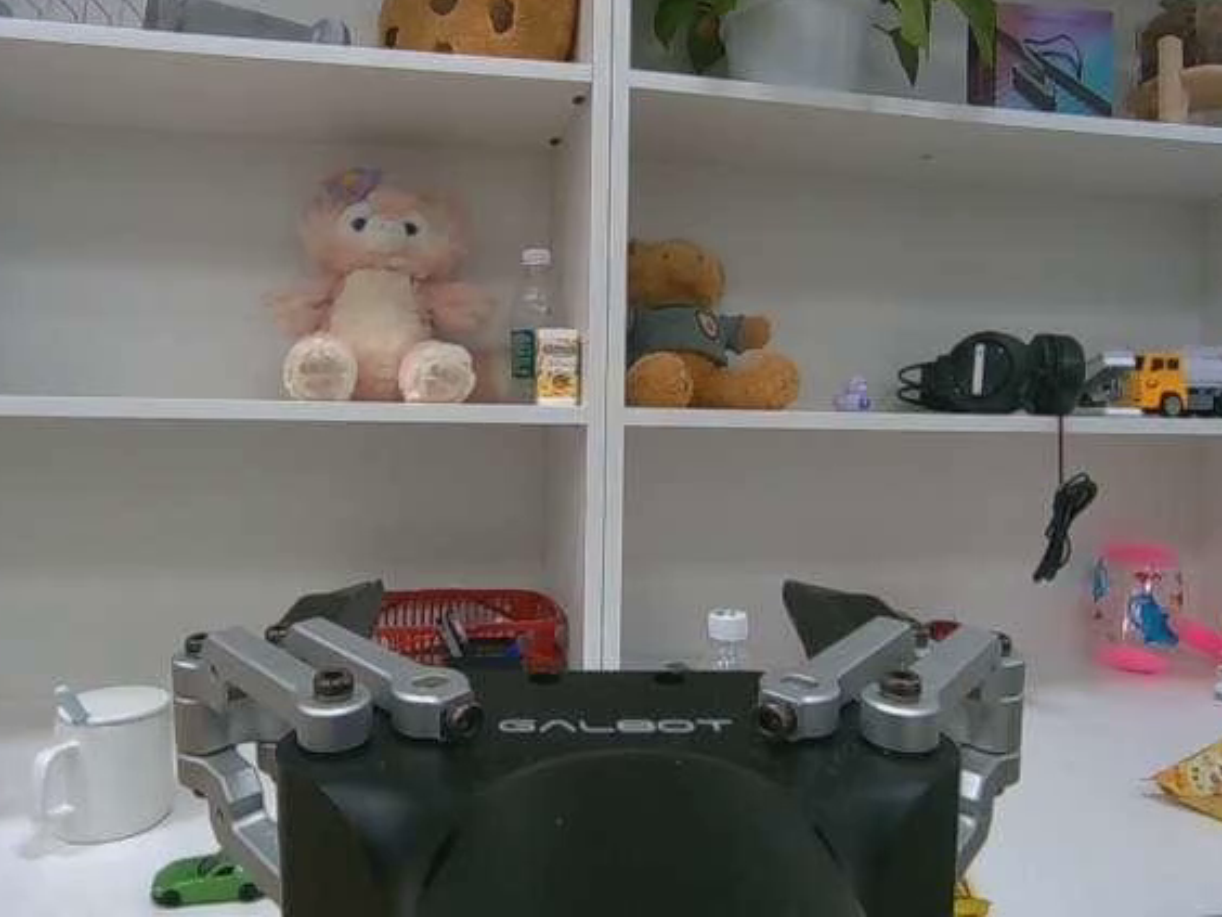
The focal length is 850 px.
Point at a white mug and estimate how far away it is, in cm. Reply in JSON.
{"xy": [105, 781], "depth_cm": 65.0}
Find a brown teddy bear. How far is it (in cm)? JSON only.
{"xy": [681, 341], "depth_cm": 98.6}
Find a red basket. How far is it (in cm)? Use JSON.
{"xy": [534, 629], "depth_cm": 89.9}
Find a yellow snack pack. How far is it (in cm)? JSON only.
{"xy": [1207, 781], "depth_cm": 74.4}
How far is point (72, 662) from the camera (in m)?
0.985
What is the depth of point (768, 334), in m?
1.043
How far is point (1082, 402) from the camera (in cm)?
107.1
